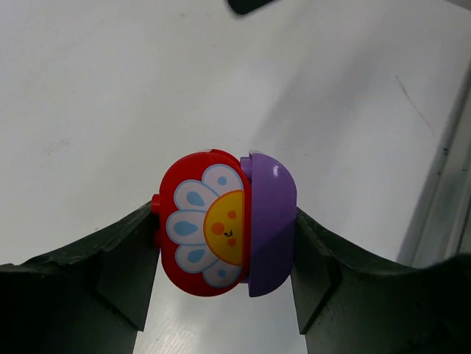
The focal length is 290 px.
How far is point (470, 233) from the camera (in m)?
0.33
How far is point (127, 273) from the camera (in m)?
0.10
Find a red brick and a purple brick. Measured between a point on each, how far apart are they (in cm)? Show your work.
Red brick: at (197, 229), depth ≈ 12.1 cm
Purple brick: at (272, 221), depth ≈ 12.1 cm
Offset across the image ≈ 3.1 cm
Depth offset = 12.1 - 12.1 = 0.0 cm
Total distance = √(offset across the image² + depth offset²) = √(3.1² + 0.0²) = 3.1 cm
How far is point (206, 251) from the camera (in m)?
0.12
